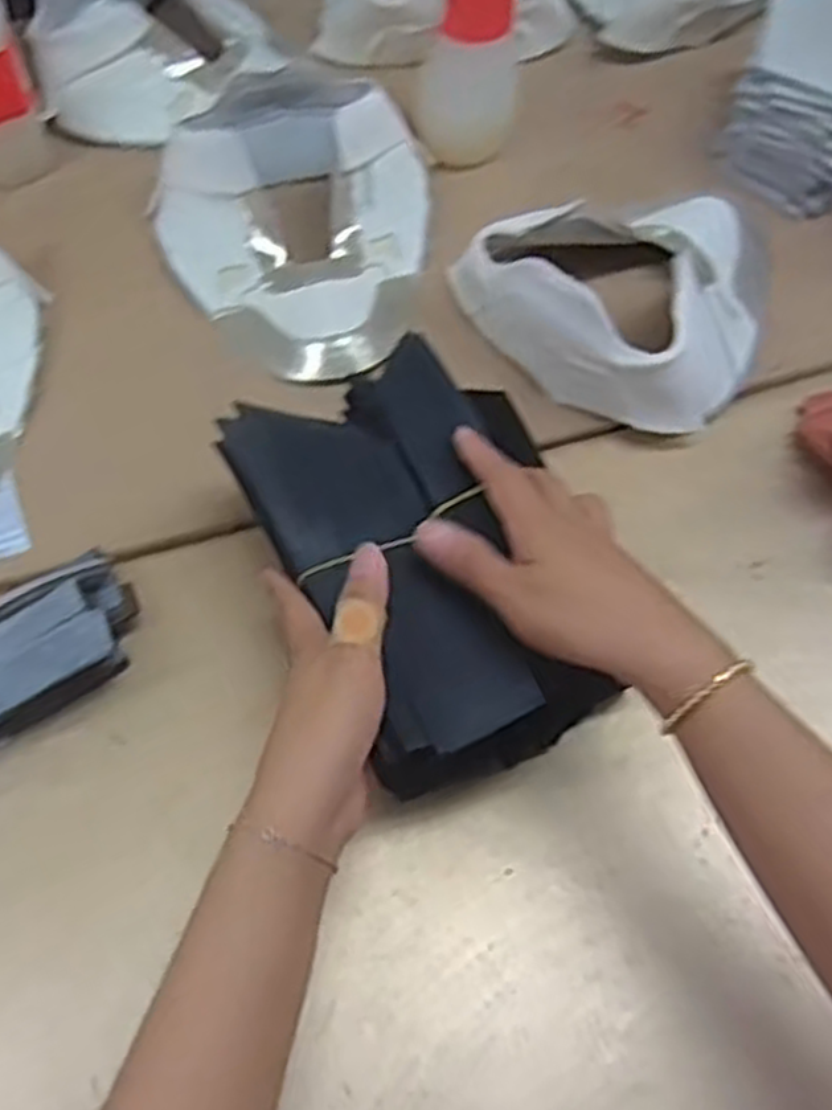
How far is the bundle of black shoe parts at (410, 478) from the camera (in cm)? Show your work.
Edges: (353, 384), (533, 758)
Actual span: about 20.9 cm
Apparent span = sqrt((533 - 353)^2 + (758 - 384)^2) = 415 px
Focal length: about 1010 px
Depth = focal length * actual span / apparent span = 1010 * 20.9 / 415 = 50.9 cm
